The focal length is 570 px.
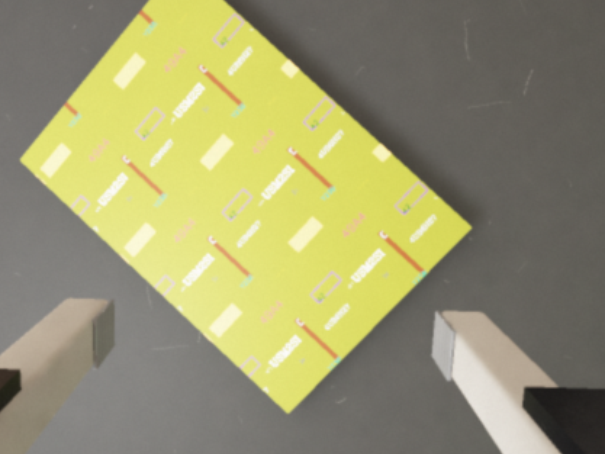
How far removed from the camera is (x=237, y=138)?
347 mm

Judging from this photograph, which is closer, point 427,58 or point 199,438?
point 427,58

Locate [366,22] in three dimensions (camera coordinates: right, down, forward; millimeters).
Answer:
(39, -125, 349)

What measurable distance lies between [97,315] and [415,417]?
0.901ft

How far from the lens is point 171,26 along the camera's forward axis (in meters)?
0.345

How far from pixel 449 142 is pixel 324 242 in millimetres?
97

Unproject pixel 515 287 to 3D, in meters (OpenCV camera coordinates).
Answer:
(0.130, 0.037, 0.356)

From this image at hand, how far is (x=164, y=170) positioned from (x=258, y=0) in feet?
0.397

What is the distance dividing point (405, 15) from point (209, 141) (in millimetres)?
141

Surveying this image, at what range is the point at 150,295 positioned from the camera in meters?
0.376

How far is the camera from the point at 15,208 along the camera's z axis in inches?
14.91

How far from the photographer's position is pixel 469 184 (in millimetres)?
353

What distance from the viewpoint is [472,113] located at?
34.9cm

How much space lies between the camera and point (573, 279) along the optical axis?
35.3 cm

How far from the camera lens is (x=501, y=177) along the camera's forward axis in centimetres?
35.1

